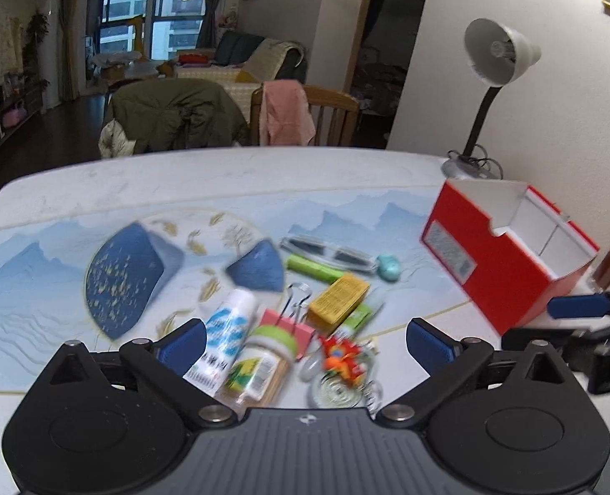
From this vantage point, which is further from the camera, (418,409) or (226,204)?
(226,204)

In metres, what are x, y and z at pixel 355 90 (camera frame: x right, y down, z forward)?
(0.593, -1.866, 3.337)

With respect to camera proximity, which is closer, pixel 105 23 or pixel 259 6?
pixel 259 6

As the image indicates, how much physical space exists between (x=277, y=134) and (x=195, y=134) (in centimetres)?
33.3

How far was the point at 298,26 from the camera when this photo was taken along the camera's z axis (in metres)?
1.927

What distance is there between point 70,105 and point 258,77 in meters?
3.095

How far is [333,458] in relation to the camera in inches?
1.86

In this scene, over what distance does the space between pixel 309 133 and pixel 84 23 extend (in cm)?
439.9

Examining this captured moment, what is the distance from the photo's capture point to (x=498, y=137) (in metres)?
0.809

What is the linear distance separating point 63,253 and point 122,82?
308.4 centimetres

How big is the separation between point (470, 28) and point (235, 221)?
0.577 m

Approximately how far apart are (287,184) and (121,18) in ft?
15.921

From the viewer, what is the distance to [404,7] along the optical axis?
340.9 centimetres

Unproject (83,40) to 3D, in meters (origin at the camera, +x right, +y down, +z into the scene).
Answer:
(-3.192, -2.980, 2.862)

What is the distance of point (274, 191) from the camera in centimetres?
50.9

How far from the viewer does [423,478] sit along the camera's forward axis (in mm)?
40

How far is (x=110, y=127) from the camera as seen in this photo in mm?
967

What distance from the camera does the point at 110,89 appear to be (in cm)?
240.3

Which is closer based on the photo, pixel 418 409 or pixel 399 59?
pixel 418 409

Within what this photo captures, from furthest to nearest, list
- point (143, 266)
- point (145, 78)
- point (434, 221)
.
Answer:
point (145, 78) > point (434, 221) > point (143, 266)

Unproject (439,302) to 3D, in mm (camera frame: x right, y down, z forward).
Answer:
(172, 71, 372)

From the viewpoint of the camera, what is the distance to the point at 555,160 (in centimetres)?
64.2

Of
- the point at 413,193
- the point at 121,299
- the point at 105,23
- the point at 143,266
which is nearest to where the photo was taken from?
the point at 121,299
